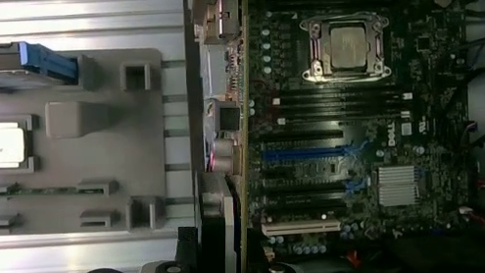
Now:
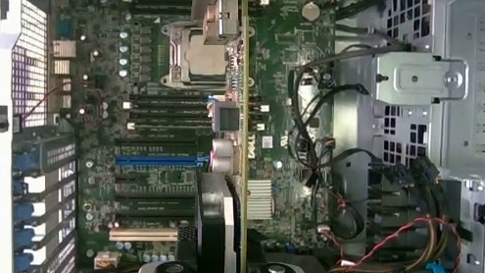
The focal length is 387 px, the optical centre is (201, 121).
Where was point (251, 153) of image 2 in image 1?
[391, 141]
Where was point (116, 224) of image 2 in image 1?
[269, 219]
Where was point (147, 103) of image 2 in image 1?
[289, 98]
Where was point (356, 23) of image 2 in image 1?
[480, 7]
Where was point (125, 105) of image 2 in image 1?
[275, 101]
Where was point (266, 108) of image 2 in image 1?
[410, 96]
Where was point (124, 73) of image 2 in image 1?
[269, 69]
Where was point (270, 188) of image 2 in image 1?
[413, 173]
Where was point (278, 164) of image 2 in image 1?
[420, 150]
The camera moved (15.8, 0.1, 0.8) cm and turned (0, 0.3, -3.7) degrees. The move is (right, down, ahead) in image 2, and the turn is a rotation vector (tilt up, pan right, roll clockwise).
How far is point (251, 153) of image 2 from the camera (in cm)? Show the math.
In image 1: (391, 141)
Lens distortion: small
Without the rotation = (391, 141) rotated by (0, -0.3, 3.7) degrees = (387, 153)
Disparity in x = 387 − 251 = 136 px
Pixels from centre = 387 − 201 = 186 px
Depth = (focal length × move right − pixels from centre × move ahead) / disparity = (387 × 15.8 − 186 × 0.8) / 136 = (6114.6 − 148.8) / 136 = 5965.8 / 136 = 43.9 cm
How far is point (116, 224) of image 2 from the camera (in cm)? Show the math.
In image 1: (269, 219)
Lens distortion: small
Without the rotation = (269, 219) rotated by (0, -0.3, 3.7) degrees = (260, 223)
Disparity in x = 260 − 116 = 144 px
Pixels from centre = 260 − 201 = 59 px
Depth = (focal length × move right − pixels from centre × move ahead) / disparity = (387 × 15.8 − 59 × 0.8) / 144 = (6114.6 − 47.2) / 144 = 6067.4 / 144 = 42.1 cm
